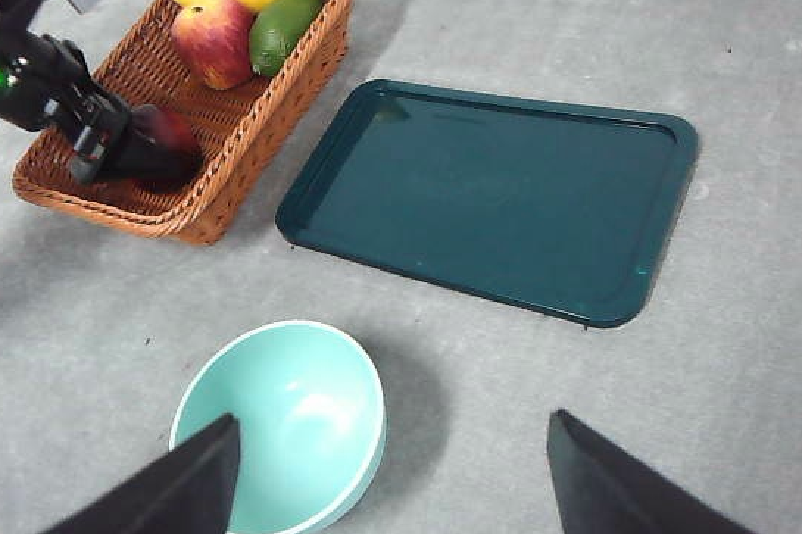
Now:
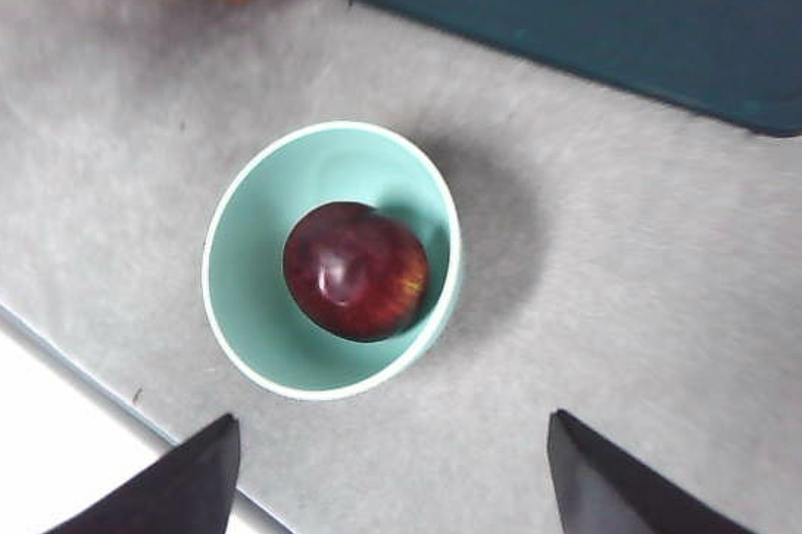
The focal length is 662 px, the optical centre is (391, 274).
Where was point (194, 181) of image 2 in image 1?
[155, 384]
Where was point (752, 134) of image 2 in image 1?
[586, 326]
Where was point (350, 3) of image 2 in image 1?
[293, 246]
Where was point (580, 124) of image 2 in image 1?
[467, 324]
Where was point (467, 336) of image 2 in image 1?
[390, 494]
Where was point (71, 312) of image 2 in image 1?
[24, 510]
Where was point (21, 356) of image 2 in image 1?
out of view
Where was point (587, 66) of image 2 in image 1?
[468, 285]
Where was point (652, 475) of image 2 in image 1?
on the gripper
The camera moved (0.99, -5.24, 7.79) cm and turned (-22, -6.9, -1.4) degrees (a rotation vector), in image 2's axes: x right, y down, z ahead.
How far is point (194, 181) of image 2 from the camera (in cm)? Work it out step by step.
Same point in image 1: (155, 384)
Lens distortion: small
Without the rotation = (155, 384) rotated by (22, 6.9, 1.4) degrees = (241, 122)
Parallax in y = 122 - 181 = -59 px
Pixels from centre = 122 - 274 = -152 px
Depth = (focal length * move down - pixels from centre * move ahead) / parallax = (662 * (-5.24) - (-152) * 7.79) / (-59) = (-3468.88 - (-1184.08)) / (-59) = -2284.8 / (-59) = 38.7 cm
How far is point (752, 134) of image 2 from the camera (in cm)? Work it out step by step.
Same point in image 1: (586, 326)
Lens distortion: small
Without the rotation = (586, 326) rotated by (22, 6.9, 1.4) degrees = (690, 68)
Parallax in y = 68 - 134 = -66 px
Pixels from centre = 68 - 274 = -206 px
Depth = (focal length * move down - pixels from centre * move ahead) / parallax = (662 * (-5.24) - (-206) * 7.79) / (-66) = (-3468.88 - (-1604.74)) / (-66) = -1864.14 / (-66) = 28.2 cm
